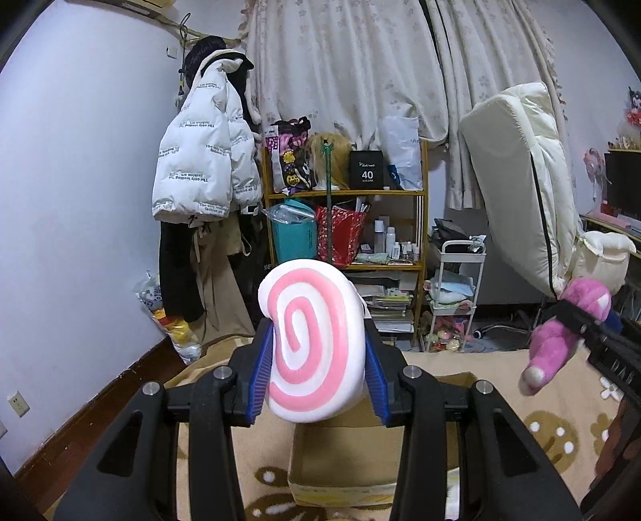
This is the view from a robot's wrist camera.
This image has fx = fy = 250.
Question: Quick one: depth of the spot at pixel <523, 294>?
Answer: 1163 millimetres.

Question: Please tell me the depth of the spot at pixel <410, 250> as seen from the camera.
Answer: 1079 millimetres.

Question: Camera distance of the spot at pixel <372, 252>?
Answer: 1153 millimetres.

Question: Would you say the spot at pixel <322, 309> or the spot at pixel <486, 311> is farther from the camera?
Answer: The spot at pixel <486, 311>.

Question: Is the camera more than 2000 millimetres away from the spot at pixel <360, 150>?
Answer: Nope.

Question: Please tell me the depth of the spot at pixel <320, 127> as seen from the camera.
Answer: 1081 millimetres.

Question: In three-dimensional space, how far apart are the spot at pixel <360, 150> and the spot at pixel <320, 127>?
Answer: 245 millimetres.

